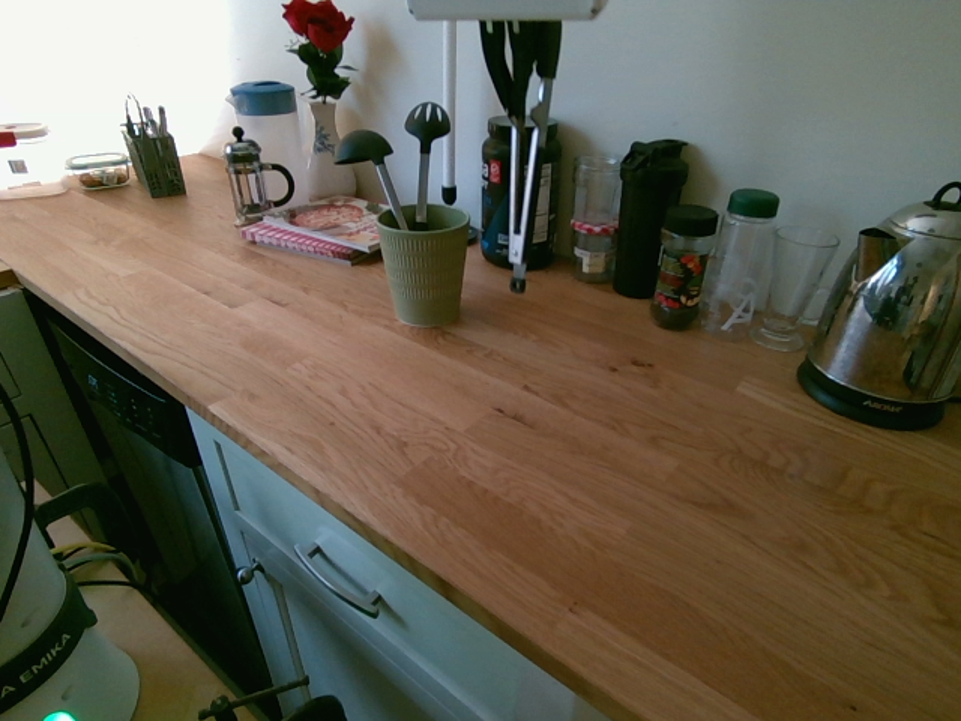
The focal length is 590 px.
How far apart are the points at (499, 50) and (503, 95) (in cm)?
4.5
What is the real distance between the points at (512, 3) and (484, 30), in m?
0.044
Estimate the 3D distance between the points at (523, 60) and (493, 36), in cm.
3.7
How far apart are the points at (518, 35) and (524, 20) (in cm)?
1.5
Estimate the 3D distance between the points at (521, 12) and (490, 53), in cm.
5.6
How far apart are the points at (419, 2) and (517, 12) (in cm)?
10.4
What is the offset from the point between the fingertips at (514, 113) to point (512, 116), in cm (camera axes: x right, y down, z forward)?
-0.2, 0.7, -0.9
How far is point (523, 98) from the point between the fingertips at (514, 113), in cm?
1.9
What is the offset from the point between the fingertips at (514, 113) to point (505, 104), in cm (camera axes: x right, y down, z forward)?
-1.1, -0.3, -1.5
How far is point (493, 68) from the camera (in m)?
0.615
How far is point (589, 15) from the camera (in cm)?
53.9
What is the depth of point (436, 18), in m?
0.597
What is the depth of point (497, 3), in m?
0.562
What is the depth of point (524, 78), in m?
0.623
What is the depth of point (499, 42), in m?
0.594
